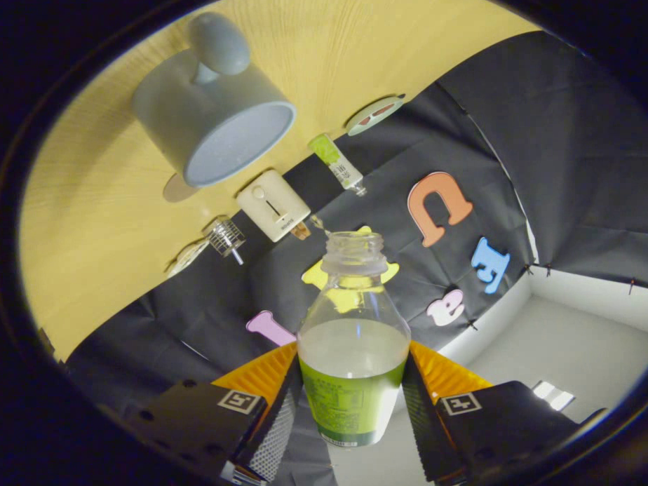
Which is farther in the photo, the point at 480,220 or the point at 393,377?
the point at 480,220

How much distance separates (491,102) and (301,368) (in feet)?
3.493

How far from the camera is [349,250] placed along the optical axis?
110 millimetres

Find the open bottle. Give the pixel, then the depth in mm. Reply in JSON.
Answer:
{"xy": [353, 357], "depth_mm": 98}

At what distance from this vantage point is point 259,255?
2.743ft

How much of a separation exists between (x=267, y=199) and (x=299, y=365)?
42.6cm

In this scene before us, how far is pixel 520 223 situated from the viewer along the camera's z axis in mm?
897

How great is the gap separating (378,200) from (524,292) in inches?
61.91

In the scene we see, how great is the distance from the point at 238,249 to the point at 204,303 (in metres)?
0.357

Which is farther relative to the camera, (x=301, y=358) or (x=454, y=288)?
(x=454, y=288)

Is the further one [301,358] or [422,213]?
[422,213]

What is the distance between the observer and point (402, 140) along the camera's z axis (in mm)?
725

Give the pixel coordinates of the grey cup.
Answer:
(217, 118)

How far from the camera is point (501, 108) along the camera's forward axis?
1.639 ft

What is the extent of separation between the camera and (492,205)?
850mm

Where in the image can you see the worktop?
(91, 224)

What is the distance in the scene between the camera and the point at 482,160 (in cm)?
76.0

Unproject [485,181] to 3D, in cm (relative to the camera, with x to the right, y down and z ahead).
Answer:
(72.3, -33.4, 80.2)

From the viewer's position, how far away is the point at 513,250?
970 mm

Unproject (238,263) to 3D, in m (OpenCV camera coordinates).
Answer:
(-0.337, 0.088, 0.842)
